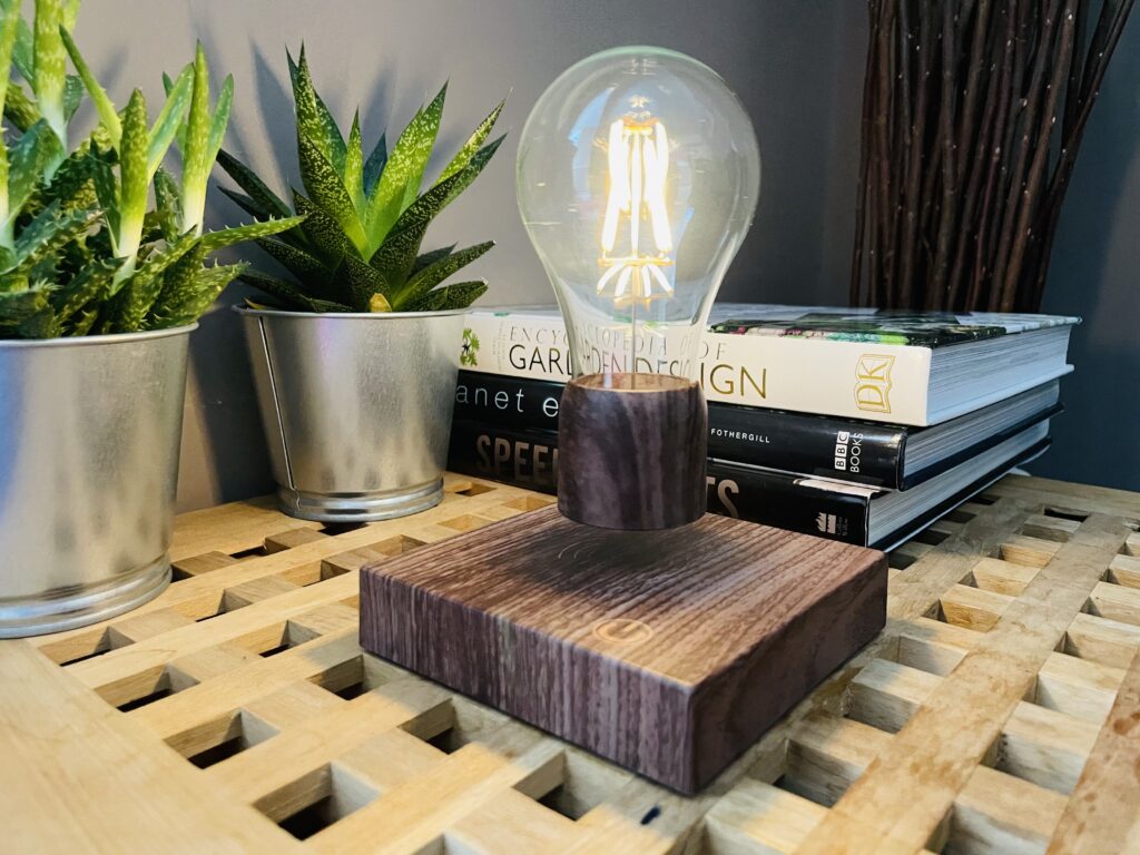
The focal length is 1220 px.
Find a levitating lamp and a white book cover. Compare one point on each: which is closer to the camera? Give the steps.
Levitating lamp: pixel (634, 459), depth ≈ 32.1 cm
White book cover: pixel (770, 353), depth ≈ 42.4 cm
Depths: 32.1 < 42.4
Closer to the camera: levitating lamp
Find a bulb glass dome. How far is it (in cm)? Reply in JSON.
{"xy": [636, 204], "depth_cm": 34.7}
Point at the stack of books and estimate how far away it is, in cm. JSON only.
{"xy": [801, 410], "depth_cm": 41.9}
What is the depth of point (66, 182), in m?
0.344
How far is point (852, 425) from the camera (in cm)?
40.4
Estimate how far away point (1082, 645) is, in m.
0.345
